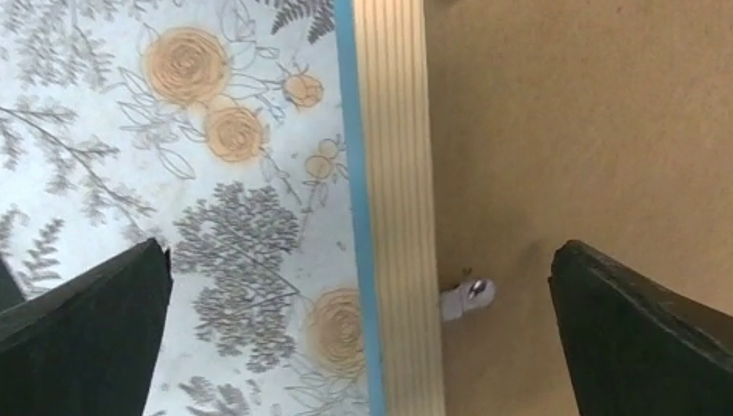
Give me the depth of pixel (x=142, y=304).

About 0.133 m.

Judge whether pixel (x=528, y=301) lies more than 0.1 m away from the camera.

Yes.

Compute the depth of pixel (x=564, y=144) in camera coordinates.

About 0.158 m.

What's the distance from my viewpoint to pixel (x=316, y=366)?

About 0.304 m.

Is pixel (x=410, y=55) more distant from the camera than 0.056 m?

Yes.

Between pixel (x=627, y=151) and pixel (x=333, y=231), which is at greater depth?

Pixel (x=333, y=231).

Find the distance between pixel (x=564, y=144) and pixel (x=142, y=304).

About 0.100 m.

